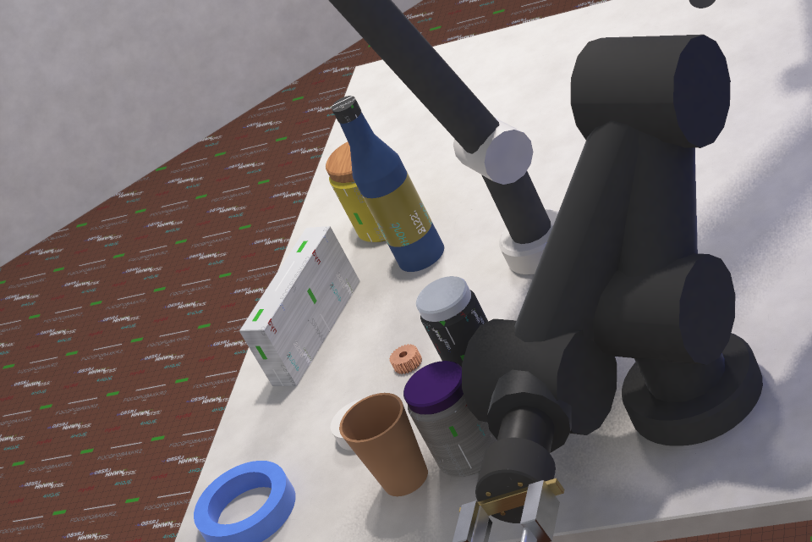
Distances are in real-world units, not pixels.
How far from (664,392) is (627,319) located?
102 millimetres

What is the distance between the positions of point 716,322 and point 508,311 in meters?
0.377

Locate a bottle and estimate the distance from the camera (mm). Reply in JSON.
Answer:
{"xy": [388, 191], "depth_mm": 2210}

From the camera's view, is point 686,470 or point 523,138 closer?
point 686,470

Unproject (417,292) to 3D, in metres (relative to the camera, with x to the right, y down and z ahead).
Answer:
(0.013, 0.025, 2.241)

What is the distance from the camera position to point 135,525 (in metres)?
3.549

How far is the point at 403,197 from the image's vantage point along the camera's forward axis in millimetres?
2222

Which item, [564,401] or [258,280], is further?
[258,280]

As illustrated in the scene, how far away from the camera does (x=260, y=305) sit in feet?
7.176

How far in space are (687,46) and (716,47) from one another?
5.3 cm

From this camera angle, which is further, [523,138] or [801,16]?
[801,16]

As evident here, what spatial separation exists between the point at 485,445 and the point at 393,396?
0.107m

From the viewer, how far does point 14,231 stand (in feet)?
14.908

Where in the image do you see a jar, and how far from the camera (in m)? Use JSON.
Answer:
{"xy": [447, 418], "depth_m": 1.896}

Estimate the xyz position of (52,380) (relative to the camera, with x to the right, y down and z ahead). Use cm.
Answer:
(-75.8, 23.5, 406.7)

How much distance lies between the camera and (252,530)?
1.990m

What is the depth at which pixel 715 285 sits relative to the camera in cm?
180.1

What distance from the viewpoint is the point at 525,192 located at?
6.986ft

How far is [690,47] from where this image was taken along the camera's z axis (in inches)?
68.69
